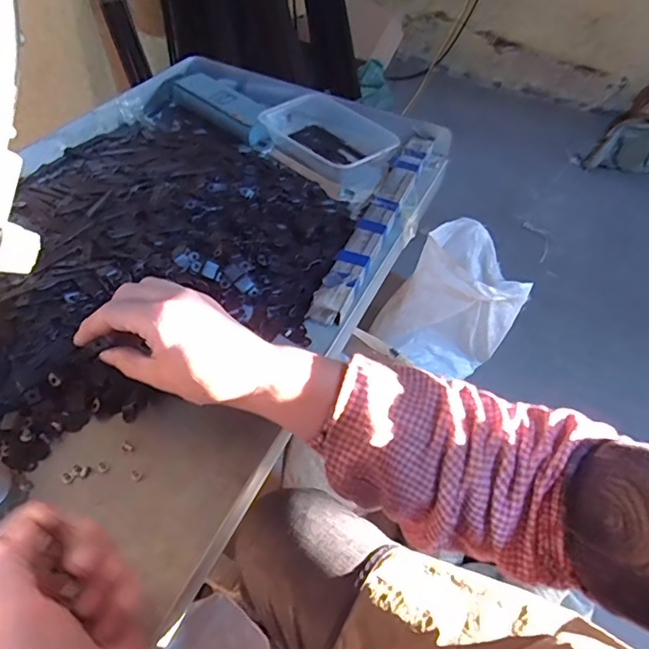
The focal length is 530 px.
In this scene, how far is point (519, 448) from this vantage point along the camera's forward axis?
13.68 inches

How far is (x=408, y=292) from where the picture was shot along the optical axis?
1288 mm

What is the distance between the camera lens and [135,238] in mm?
522

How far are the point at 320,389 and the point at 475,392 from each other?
0.368 ft

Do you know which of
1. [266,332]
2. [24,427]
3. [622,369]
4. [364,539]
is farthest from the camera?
[622,369]

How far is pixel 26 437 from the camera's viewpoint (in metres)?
0.387

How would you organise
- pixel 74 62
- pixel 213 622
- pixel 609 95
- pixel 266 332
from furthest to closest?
pixel 609 95
pixel 74 62
pixel 213 622
pixel 266 332

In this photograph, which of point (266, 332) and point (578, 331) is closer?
point (266, 332)

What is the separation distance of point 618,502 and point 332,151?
20.62 inches

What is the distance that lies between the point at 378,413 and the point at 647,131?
7.506 feet

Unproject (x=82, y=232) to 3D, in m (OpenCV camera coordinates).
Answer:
(-0.240, -0.091, 0.523)

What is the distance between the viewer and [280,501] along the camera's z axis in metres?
0.566

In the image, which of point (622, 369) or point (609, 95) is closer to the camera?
point (622, 369)

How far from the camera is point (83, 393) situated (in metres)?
0.412

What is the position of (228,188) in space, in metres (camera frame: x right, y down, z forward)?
(-0.108, -0.153, 0.596)

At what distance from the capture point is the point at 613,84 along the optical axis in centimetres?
235.0

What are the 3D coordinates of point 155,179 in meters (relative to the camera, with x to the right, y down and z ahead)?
(-0.193, -0.165, 0.600)

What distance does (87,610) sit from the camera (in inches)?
10.66

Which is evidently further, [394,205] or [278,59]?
[278,59]

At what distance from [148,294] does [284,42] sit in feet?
4.549

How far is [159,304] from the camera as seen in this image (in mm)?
347

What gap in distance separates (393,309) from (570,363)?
2.824ft

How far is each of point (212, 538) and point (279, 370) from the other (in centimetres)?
11.8
